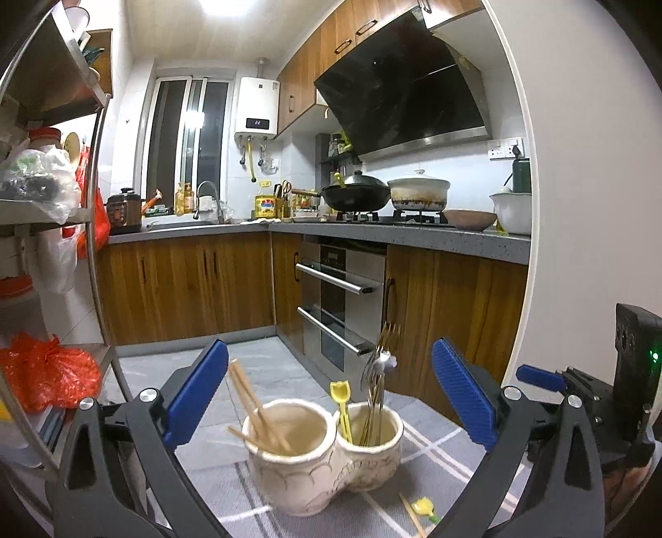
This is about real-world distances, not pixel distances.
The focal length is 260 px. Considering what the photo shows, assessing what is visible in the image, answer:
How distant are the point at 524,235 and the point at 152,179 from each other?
234.9 centimetres

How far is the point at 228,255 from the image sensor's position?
1.48 m

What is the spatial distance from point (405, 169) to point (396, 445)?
135.4 cm

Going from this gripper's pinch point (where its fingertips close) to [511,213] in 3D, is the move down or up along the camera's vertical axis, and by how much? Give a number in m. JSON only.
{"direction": "up", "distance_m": 0.160}

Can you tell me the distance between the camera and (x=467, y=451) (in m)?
0.26

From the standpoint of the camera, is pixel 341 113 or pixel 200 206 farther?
pixel 200 206

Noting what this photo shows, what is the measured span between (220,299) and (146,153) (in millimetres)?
1431

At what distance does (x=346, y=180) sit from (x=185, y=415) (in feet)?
3.81

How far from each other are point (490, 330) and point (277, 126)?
6.698 feet

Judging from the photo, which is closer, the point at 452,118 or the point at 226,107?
the point at 452,118

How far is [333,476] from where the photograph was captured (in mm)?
178

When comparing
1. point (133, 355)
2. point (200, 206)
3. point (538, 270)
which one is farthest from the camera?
point (200, 206)

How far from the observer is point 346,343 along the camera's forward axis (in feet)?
2.76

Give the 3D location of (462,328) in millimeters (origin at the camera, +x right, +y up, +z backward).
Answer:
(293, -124, -490)

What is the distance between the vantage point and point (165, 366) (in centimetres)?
122.9

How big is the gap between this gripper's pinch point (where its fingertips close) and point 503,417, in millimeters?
94

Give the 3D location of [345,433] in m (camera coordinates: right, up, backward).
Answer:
(0.020, -0.181, -0.242)

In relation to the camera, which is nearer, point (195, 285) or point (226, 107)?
point (195, 285)

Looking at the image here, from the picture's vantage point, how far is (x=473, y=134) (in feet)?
2.71

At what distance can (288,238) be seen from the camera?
4.374 feet

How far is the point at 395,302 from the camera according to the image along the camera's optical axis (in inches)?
26.64

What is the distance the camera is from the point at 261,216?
5.958 ft

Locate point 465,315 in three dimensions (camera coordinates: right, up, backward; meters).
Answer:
(0.294, -0.094, -0.481)

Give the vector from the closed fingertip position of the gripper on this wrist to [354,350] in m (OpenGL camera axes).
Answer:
(0.088, -0.222, -0.668)

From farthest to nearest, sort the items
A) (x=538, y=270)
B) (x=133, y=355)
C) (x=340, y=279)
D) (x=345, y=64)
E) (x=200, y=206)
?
1. (x=200, y=206)
2. (x=133, y=355)
3. (x=345, y=64)
4. (x=340, y=279)
5. (x=538, y=270)

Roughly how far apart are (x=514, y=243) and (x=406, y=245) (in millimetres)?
298

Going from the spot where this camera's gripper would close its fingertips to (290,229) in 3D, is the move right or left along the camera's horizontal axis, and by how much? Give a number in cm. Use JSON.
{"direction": "left", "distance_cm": 18.1}
